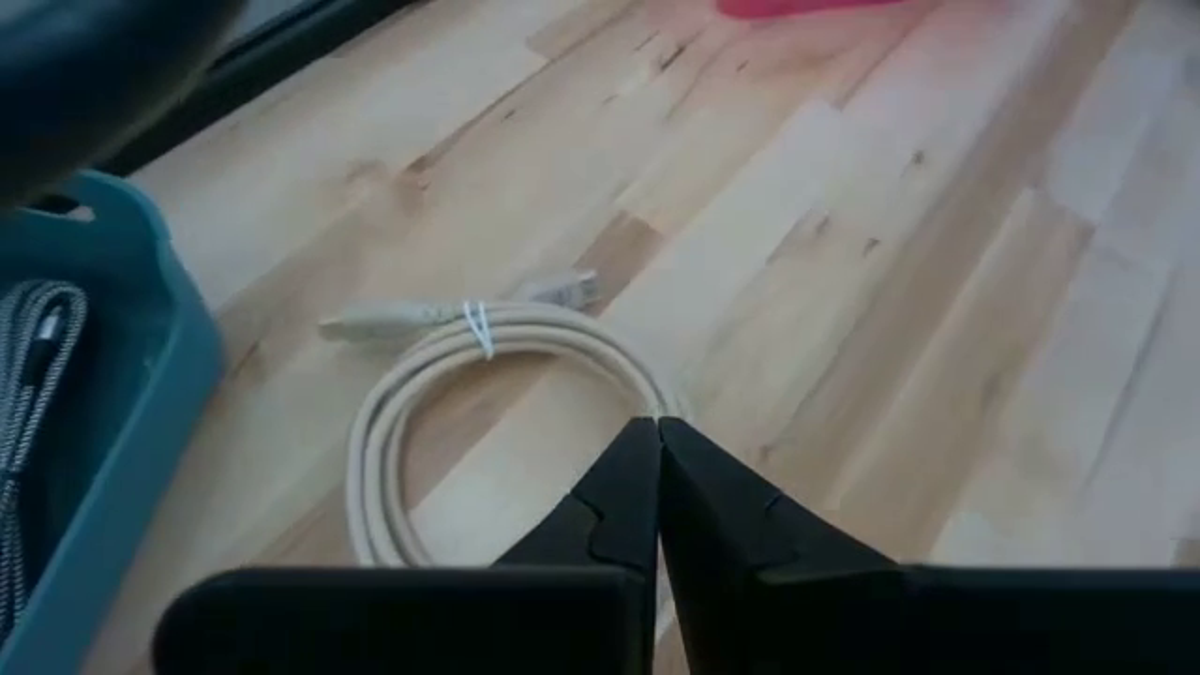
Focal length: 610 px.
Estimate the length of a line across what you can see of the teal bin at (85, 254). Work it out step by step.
Physical size ≈ 14.8 cm
Opposite edges: (110, 177), (110, 602)
Apparent size = 602 - 177 = 425 px
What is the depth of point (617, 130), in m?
0.342
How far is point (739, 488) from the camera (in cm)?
7.6
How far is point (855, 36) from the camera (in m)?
0.396
